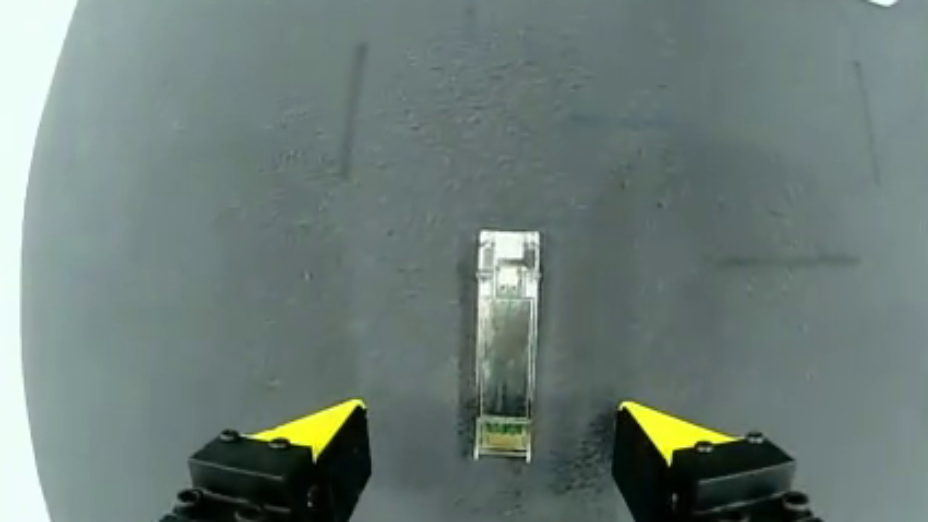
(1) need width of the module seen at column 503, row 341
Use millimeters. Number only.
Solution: 16
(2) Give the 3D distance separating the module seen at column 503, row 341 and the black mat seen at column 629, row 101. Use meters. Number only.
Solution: 0.072
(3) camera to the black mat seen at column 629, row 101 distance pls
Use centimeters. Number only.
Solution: 11.8
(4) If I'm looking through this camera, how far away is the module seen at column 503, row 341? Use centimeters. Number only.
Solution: 11.0
